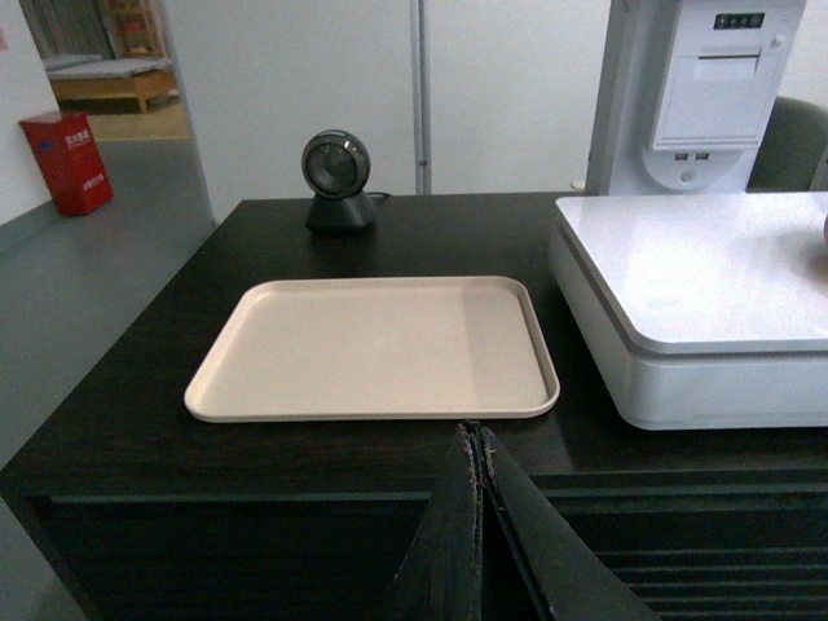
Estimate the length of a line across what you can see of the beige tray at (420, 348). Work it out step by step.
Real size ≈ 30.2 cm
Edge pixels: (209, 351), (544, 347)
Size in pixels = √((544 - 209)² + (351 - 347)²) = 335 px
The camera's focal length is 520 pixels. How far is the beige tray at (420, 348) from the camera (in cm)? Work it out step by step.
Depth = focal length · real size / size in pixels = 520 · 30.2 / 335 = 46.9 cm
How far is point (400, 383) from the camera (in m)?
0.441
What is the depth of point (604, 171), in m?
0.648
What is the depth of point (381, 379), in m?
0.446
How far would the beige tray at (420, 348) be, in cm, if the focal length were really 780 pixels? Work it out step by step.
Depth = focal length · real size / size in pixels = 780 · 30.2 / 335 = 70.3 cm
